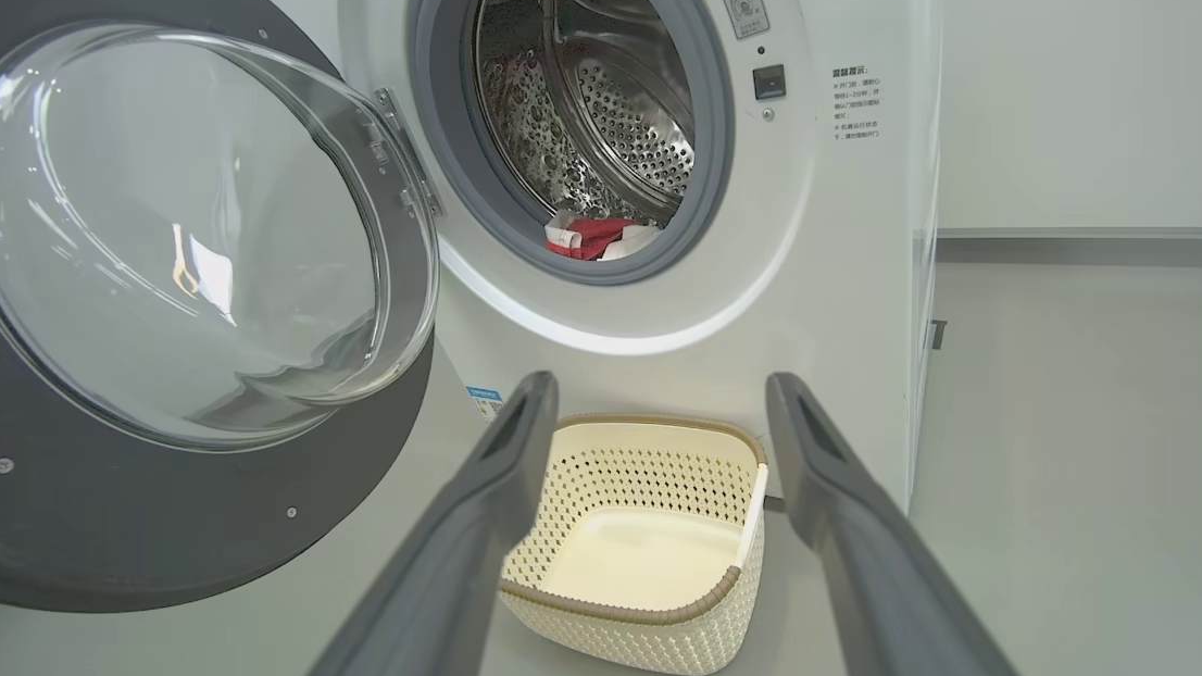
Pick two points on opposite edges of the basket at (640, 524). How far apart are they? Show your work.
Actual size ≈ 21.4 cm
Endpoints: (612, 661), (663, 418)
Apparent size = √((663 − 612)² + (661 − 418)²) = 248 px
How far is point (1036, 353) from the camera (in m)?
0.639
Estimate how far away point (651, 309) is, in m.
0.488
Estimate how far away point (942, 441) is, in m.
0.568
